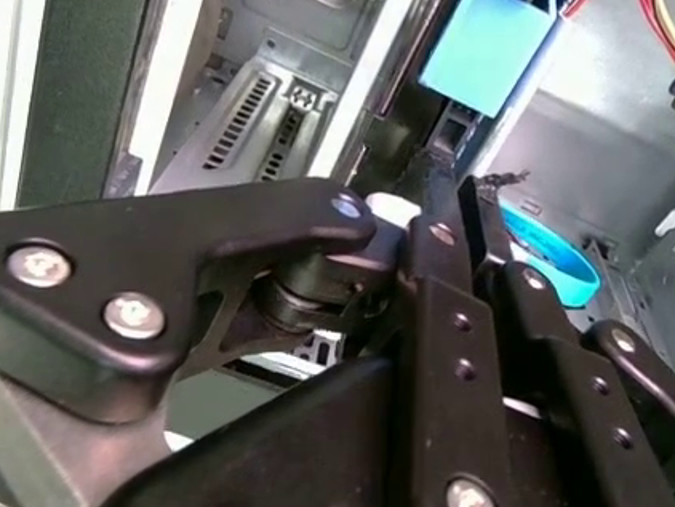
Compute the depth of pixel 85,109 in camera coordinates.
[A] 14.0 centimetres [B] 25.9 centimetres
A
What's the depth to pixel 547,56?
[A] 14.5 centimetres [B] 30.7 centimetres [C] 65.2 centimetres [D] 6.8 centimetres
A
distance camera pixel 39,325
[A] 19.4 centimetres [B] 9.8 centimetres [C] 13.8 centimetres [D] 6.9 centimetres
D
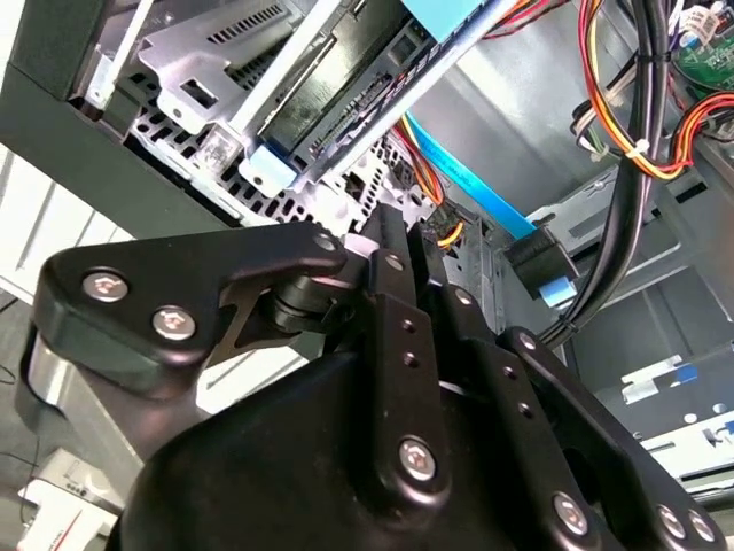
Compute the depth of pixel 204,249 in camera coordinates.
[A] 17.2 centimetres [B] 9.0 centimetres
B
What's the depth to pixel 51,427?
[A] 7.8 centimetres [B] 4.4 centimetres
A
distance camera pixel 362,54
[A] 14.2 centimetres [B] 22.0 centimetres [C] 34.2 centimetres [D] 9.1 centimetres
A
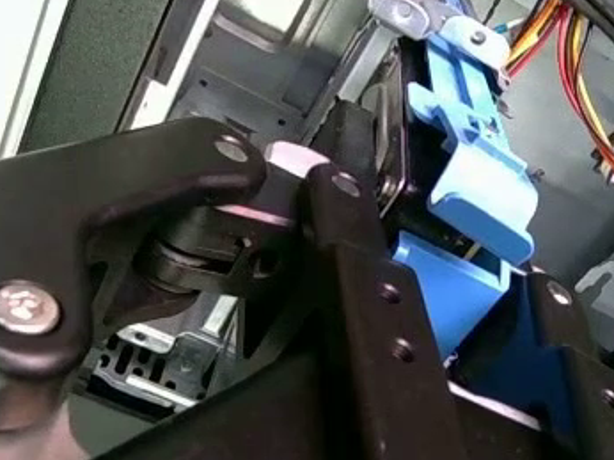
Compute the depth of pixel 245,153 in camera coordinates.
[A] 2.7 centimetres [B] 11.3 centimetres [C] 1.3 centimetres [D] 5.5 centimetres
B
What's the depth to pixel 235,91?
[A] 14.9 centimetres [B] 22.4 centimetres [C] 33.5 centimetres
C
distance camera pixel 137,0
[A] 27.6 centimetres [B] 14.5 centimetres
B
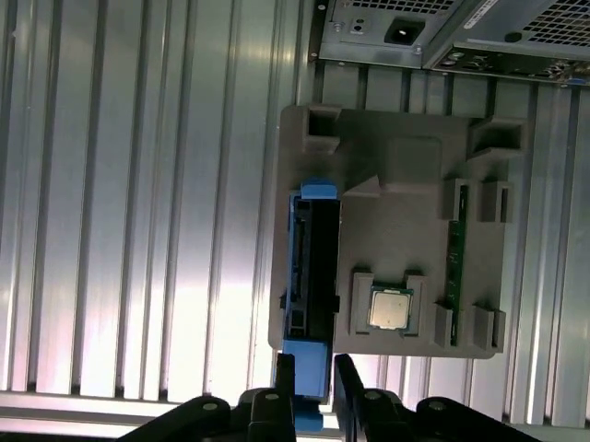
Compute the depth of pixel 149,153 in camera coordinates.
[A] 70.9 centimetres [B] 15.0 centimetres [C] 32.6 centimetres [D] 154.4 centimetres
C
What's the depth to pixel 412,427?
[A] 10.4 centimetres [B] 18.8 centimetres
A
distance camera pixel 324,343
[A] 17.2 centimetres [B] 36.0 centimetres [C] 52.1 centimetres [D] 24.9 centimetres
A
